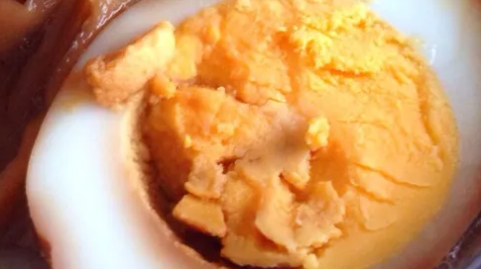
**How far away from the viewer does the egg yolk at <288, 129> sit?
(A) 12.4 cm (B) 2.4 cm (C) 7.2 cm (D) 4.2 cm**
(A) 12.4 cm

